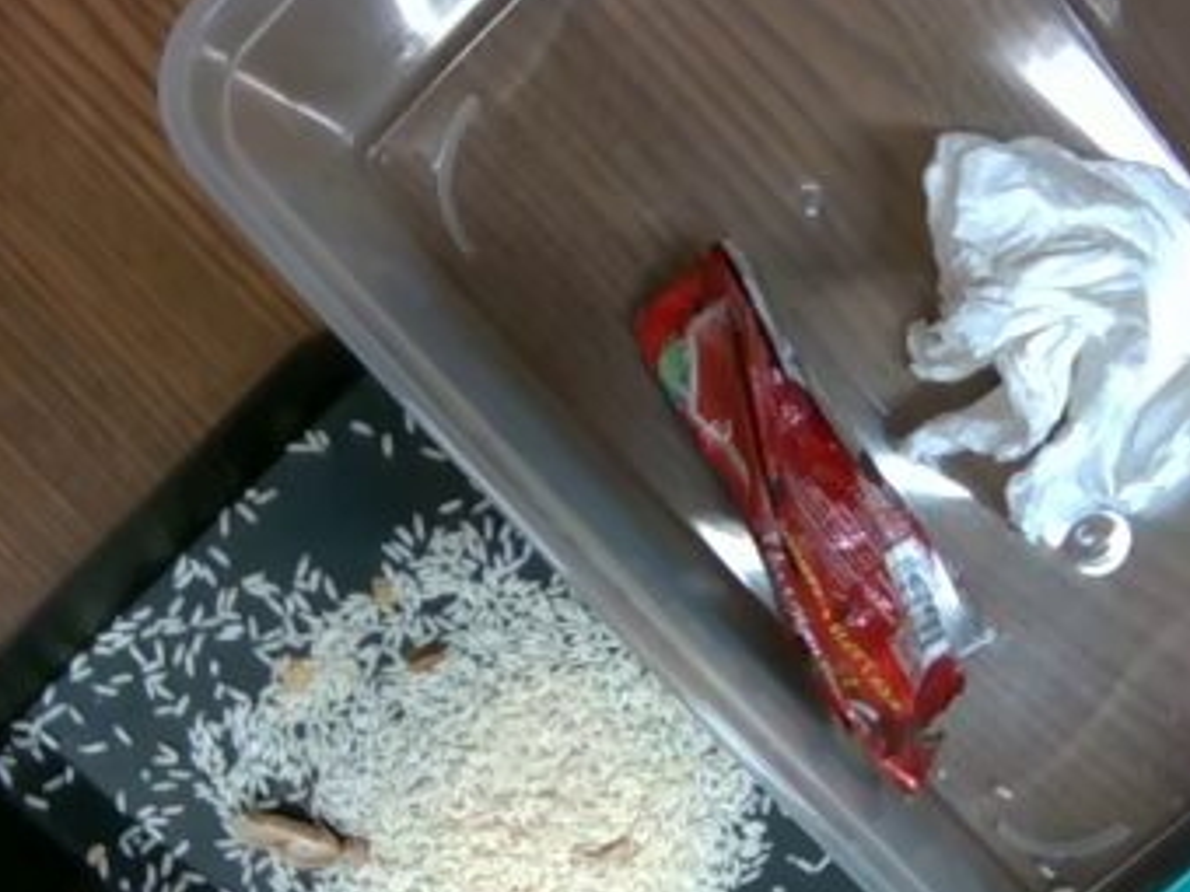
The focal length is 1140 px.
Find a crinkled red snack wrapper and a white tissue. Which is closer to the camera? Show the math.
Crinkled red snack wrapper: at (880, 617), depth ≈ 29.1 cm
White tissue: at (1146, 320), depth ≈ 24.6 cm
Compare the depths: 24.6 < 29.1
Answer: white tissue
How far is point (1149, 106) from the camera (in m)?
0.294
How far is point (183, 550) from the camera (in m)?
0.300
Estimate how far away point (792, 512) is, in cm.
28.2
